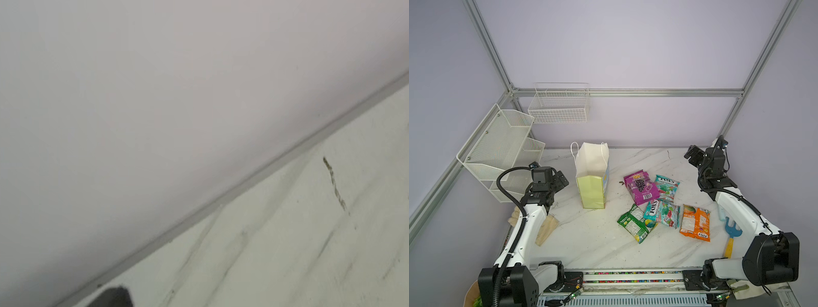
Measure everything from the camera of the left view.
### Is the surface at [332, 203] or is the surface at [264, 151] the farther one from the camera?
the surface at [264, 151]

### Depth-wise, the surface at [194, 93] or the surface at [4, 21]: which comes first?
the surface at [4, 21]

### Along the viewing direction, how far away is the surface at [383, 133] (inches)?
16.9 inches

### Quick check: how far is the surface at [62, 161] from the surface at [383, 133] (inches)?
13.9 inches

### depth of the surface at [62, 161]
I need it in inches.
19.9 inches

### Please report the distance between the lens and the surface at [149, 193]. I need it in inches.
21.7 inches

